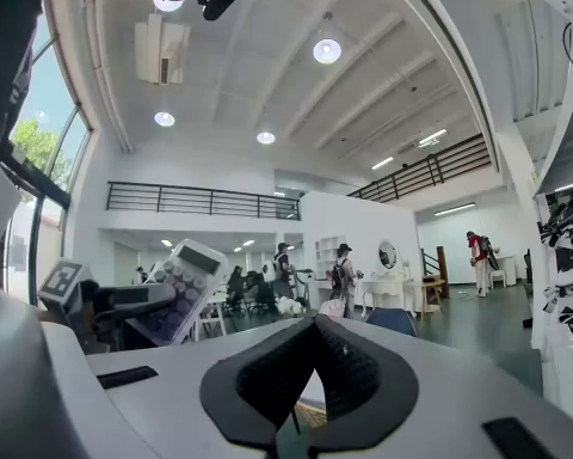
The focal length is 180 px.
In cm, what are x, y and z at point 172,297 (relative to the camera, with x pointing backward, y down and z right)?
(-21.7, 8.8, -15.3)

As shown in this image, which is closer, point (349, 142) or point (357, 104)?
point (357, 104)

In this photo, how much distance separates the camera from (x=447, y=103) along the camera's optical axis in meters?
3.875

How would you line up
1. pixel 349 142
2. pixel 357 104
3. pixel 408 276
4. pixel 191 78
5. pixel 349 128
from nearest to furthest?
pixel 408 276, pixel 191 78, pixel 357 104, pixel 349 128, pixel 349 142

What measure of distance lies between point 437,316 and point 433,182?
324.1 centimetres

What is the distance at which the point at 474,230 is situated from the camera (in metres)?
3.216

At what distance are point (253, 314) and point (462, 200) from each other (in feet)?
20.511

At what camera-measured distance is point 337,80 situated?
4.200 meters

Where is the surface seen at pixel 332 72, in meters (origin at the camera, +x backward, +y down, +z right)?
(-4.018, -4.452, 1.145)

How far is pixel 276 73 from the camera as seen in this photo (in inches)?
156.36

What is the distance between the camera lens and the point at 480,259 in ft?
8.428

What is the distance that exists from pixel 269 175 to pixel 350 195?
3046 millimetres

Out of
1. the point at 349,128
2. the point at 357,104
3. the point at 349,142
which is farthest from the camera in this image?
the point at 349,142

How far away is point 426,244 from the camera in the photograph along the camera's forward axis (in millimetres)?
4407

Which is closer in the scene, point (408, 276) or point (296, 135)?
point (408, 276)

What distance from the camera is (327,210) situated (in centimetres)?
499.7

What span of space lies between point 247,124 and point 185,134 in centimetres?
211.7

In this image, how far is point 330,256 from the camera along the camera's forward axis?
4.589 metres

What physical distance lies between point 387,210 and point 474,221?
9.194ft

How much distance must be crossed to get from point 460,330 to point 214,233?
5.840 meters

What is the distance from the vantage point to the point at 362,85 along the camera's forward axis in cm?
424.3

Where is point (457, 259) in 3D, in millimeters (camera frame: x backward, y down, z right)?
(-3575, 853, 4613)

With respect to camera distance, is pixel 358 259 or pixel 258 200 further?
pixel 258 200
